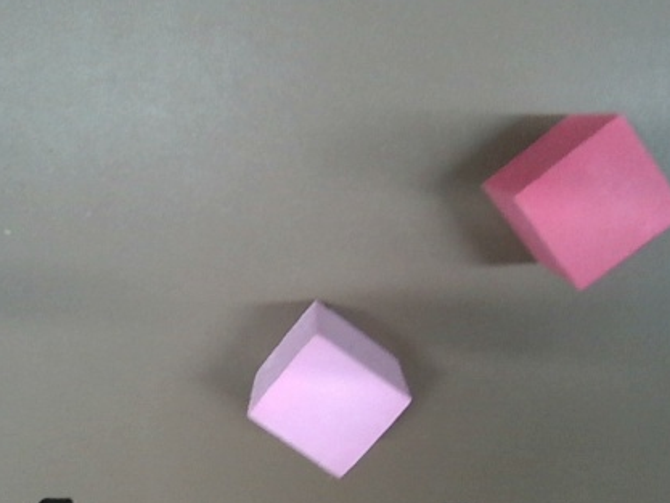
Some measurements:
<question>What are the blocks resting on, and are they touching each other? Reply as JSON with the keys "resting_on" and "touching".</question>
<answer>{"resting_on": "flat grey-brown surface", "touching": false}</answer>
<question>Seen from the camera, which is farther off, pixel <196, 267> or the loose red block near <585, 196>?</question>
<answer>That would be pixel <196, 267>.</answer>
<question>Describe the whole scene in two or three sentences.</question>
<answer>Two plain cubes rest apart on a flat grey-brown surface, one reddish pink and one pale purple-pink. The reddish one is at the upper right and the paler one is at the lower middle. A small part of something dark shows at the bottom left edge.</answer>
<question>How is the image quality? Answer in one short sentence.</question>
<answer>The picture is a little soft and grainy, with dim lighting.</answer>
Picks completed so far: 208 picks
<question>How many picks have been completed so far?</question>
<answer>208 picks</answer>
<question>Estimate how far pixel <616, 137> lies from the loose red block near <585, 196> in the physical scene.</question>
<answer>They're about 2.9 cm apart.</answer>
